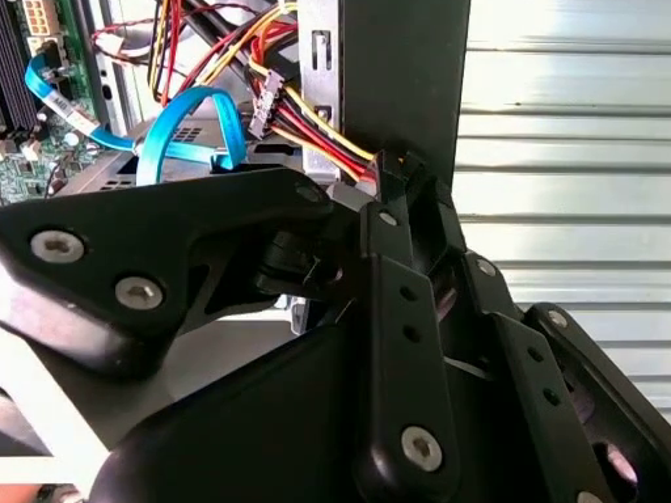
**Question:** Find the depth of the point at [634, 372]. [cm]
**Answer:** 44.3

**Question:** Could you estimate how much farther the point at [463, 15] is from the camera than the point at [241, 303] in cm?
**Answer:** 2.4

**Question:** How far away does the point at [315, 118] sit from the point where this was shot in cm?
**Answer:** 15.6

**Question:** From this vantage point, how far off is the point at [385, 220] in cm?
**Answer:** 12.5

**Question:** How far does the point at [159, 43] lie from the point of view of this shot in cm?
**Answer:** 23.7

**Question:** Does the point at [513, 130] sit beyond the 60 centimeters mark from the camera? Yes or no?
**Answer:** No

